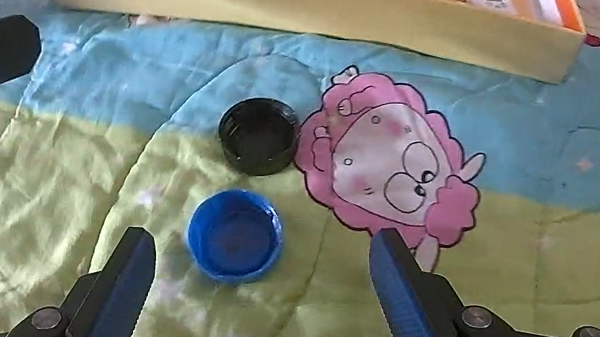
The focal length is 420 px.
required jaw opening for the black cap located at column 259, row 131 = 3.0 centimeters.
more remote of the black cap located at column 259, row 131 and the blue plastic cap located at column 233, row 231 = The black cap.
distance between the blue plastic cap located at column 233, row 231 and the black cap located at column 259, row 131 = 4.1 centimeters.
